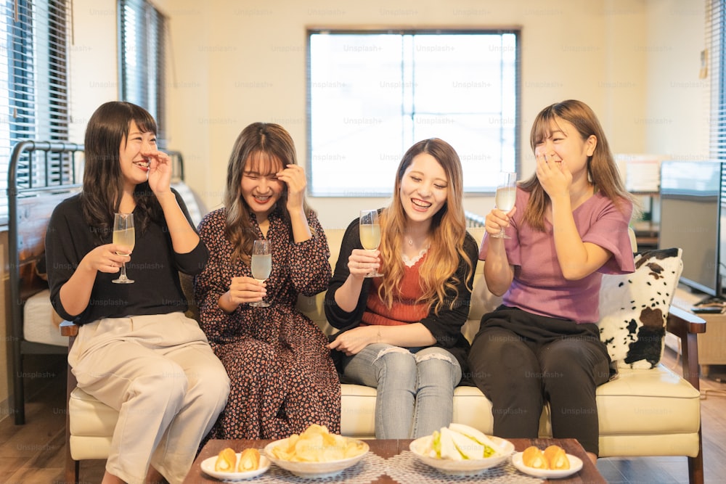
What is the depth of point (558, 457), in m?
1.576
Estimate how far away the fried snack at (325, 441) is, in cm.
157.7
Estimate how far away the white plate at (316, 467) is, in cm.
153.8
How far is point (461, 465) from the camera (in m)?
1.555
